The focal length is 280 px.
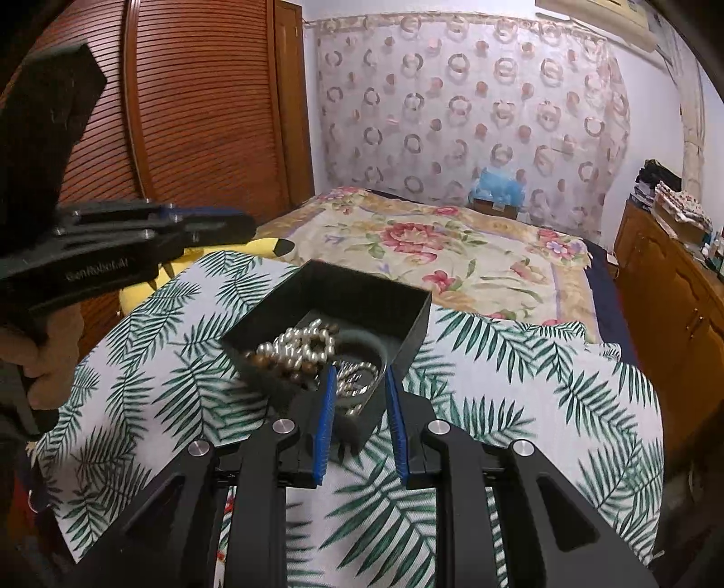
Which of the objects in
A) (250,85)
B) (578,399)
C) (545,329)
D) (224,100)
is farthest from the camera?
(250,85)

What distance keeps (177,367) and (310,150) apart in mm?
2334

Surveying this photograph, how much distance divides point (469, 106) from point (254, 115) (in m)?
1.359

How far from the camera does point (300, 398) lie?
9.6 centimetres

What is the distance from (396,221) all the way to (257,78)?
3.066 feet

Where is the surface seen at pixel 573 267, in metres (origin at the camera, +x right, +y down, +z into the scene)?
(0.856, -0.153, 0.876)

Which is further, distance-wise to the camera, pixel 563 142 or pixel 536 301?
pixel 563 142

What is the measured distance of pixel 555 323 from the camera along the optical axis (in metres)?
0.644

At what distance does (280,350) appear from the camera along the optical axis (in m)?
0.209

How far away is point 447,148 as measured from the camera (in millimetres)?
1652

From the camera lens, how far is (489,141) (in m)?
1.492

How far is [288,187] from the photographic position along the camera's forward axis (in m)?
1.321

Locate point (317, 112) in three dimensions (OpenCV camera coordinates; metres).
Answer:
(-0.348, -1.570, 1.860)

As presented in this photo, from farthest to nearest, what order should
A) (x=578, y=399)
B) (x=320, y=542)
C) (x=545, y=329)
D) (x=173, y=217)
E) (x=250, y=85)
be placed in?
(x=250, y=85) > (x=545, y=329) > (x=578, y=399) > (x=320, y=542) > (x=173, y=217)

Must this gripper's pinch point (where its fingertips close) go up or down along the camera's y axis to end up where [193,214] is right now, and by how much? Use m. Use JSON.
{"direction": "up", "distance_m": 0.081}

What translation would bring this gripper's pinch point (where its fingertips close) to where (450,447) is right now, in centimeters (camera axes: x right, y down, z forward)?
(2.4, 0.3, -6.2)

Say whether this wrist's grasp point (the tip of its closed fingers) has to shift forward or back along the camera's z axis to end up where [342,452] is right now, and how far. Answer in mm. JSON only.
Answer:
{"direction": "forward", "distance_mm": 54}

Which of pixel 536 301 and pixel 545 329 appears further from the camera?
pixel 536 301

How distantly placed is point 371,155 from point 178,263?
5.789 ft

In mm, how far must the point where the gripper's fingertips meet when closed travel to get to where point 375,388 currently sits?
38

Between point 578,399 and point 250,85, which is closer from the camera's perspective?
point 578,399

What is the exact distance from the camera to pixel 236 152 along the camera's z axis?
3.148ft

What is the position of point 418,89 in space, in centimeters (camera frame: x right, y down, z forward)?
(39.7, -147.3, 145.9)

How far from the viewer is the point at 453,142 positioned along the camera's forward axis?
5.270ft

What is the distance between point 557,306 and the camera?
2.294 ft

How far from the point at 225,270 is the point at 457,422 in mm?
370

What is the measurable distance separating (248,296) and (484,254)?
2.872ft
